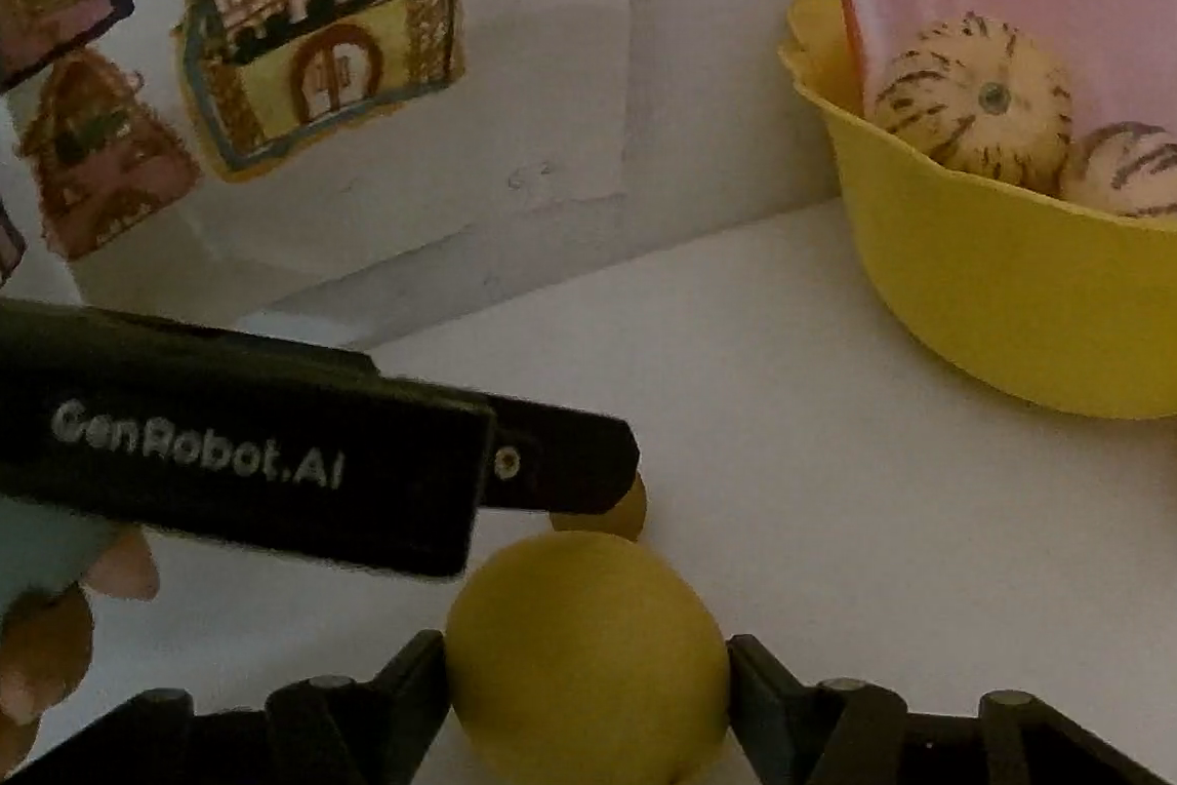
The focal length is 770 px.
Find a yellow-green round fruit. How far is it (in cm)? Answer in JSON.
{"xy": [586, 665], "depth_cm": 11.9}
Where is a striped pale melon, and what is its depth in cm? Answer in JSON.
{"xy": [974, 90], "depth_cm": 15.0}
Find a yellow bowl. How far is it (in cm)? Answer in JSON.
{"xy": [1070, 308], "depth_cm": 16.4}
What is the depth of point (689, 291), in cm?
27.3
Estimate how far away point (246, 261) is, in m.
0.213
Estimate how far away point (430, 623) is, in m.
0.192
